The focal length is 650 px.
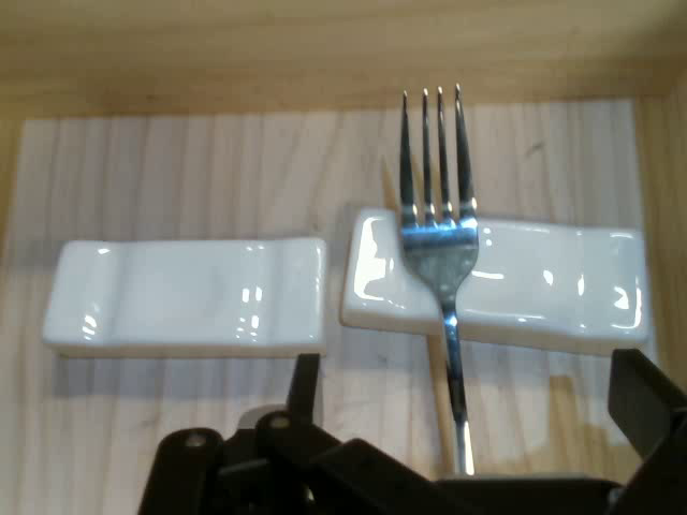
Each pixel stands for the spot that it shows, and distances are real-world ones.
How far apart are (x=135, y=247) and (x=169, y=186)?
0.116 feet

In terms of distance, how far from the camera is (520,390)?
0.236 metres

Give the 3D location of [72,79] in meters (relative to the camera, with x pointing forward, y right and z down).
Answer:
(0.255, -0.106, -0.069)

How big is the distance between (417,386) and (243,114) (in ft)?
0.442

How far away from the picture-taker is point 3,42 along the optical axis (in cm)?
23.2

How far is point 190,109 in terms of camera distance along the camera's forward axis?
0.276 meters

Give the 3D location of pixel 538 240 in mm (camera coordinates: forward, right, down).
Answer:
(230, 69, -6)

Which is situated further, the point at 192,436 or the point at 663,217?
the point at 663,217

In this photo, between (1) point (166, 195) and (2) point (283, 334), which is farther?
(1) point (166, 195)

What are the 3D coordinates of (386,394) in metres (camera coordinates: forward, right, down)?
(0.240, 0.016, 0.051)

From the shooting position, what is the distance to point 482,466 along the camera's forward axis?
0.756ft

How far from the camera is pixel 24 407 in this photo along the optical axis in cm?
25.4

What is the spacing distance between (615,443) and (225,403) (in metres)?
0.141

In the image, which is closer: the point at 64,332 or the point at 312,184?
the point at 64,332

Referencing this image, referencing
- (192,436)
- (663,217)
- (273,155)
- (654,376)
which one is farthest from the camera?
(273,155)

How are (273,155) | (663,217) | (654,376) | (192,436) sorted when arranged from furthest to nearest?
(273,155)
(663,217)
(654,376)
(192,436)

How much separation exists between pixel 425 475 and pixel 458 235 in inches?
3.40

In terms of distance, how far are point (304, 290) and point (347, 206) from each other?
4.4 cm

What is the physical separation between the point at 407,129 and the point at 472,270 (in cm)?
5.6

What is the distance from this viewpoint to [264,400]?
0.804ft

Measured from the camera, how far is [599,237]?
230 millimetres

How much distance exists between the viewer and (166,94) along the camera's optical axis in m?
0.265

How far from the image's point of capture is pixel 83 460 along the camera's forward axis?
0.809 feet
